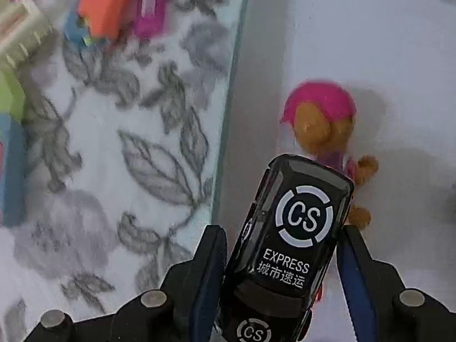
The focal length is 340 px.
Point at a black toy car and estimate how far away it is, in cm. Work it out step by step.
Location: (284, 248)
Edge pixels: (237, 241), (325, 271)
Size in the image = sqrt((325 - 237)^2 + (271 - 241)^2) = 93 px
True size: about 2.8 cm
Distance from the camera = focal length * true size / size in the image = 340 * 2.8 / 93 = 10.2 cm
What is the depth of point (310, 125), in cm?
16.2
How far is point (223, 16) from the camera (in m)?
0.22
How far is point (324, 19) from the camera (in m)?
0.22
